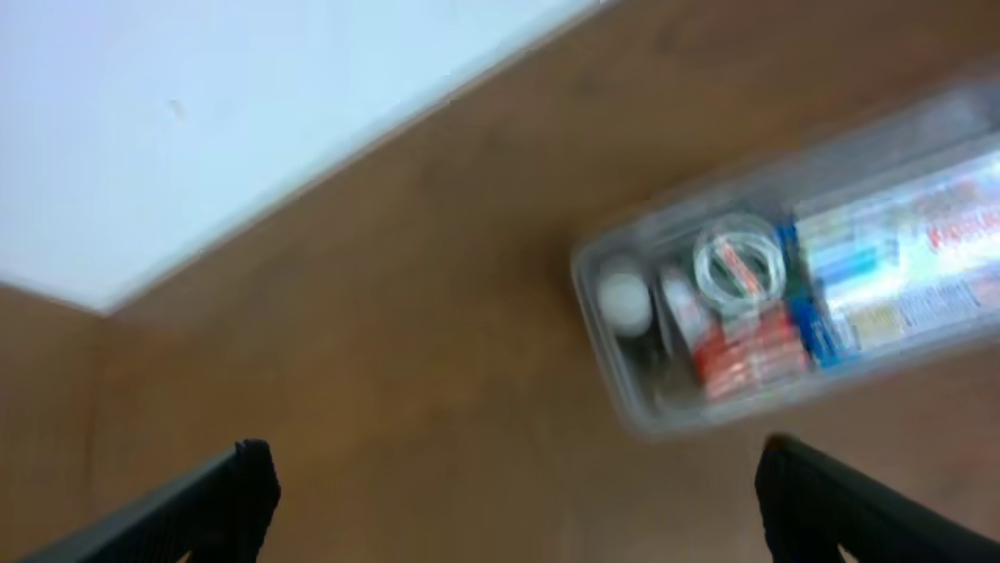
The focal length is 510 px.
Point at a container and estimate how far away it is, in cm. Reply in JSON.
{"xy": [891, 164], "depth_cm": 35.0}
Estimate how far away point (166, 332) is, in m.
0.622
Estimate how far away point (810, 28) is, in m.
0.433
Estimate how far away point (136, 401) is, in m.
0.604
